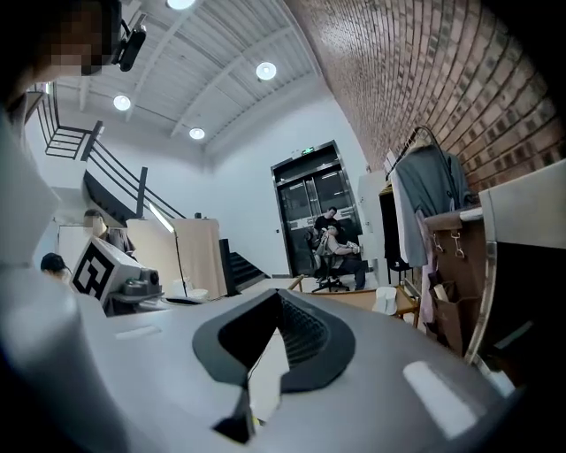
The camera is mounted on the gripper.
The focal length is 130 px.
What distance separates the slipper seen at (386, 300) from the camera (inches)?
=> Looks like 19 in.
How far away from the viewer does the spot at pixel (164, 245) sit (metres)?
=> Maybe 2.04 m.
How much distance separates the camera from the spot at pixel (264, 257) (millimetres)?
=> Depth: 3954 mm.
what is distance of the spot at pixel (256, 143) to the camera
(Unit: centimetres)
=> Depth: 405 cm.
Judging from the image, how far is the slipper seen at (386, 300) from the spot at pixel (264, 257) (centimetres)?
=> Just about 367 cm.
